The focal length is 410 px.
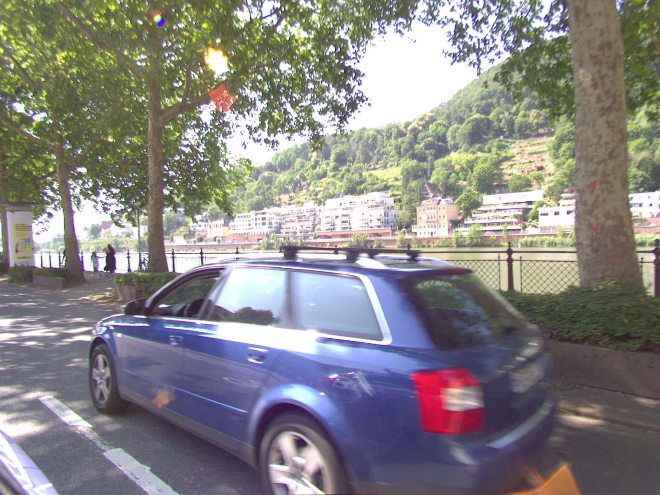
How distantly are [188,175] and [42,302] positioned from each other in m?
8.71

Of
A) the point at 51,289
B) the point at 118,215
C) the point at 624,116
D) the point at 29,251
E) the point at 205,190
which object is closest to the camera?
the point at 624,116

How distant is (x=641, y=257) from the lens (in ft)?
15.2

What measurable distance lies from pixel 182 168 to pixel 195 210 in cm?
264

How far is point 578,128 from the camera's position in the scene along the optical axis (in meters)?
4.98

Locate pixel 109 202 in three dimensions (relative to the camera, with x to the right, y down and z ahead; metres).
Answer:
(-15.31, -3.03, 28.76)

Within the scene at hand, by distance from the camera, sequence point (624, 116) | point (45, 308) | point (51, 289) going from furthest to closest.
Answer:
point (51, 289) > point (45, 308) > point (624, 116)

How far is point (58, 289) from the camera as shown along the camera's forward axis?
16195 millimetres

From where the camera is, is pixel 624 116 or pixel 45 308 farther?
pixel 45 308

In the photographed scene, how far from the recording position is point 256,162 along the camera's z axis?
930 inches

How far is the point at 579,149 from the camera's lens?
5056 mm

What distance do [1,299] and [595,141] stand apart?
16.1 meters

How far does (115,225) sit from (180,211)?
28.4 feet

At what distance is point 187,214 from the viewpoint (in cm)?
2054

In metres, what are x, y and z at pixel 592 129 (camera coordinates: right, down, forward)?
(3.07, -1.34, 4.76)

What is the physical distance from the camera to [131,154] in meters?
22.1

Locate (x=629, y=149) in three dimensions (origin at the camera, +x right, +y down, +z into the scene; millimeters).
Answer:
(3382, -1072, 4594)

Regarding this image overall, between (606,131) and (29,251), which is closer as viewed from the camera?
(606,131)

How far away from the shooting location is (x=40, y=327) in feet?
26.9

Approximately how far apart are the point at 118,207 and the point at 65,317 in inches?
853

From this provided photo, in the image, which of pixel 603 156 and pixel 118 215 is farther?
pixel 118 215

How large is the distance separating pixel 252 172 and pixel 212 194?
301cm

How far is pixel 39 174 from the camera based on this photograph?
3006cm
